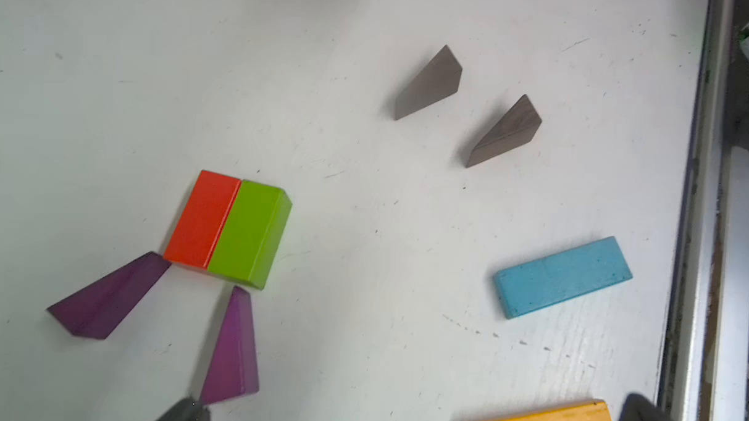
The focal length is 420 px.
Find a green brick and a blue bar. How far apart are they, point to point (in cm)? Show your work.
Green brick: pixel (248, 241), depth ~ 26.6 cm
Blue bar: pixel (577, 271), depth ~ 28.4 cm
Difference in the image plane ~ 21.9 cm
Depth difference = 28.4 - 26.6 = 1.8 cm
Straight-line distance = sqrt(difference in the image plane**2 + depth difference**2) = sqrt(21.9**2 + 1.8**2) = 22.0 cm
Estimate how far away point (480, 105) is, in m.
0.35
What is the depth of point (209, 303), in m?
0.28
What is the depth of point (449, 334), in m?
0.28
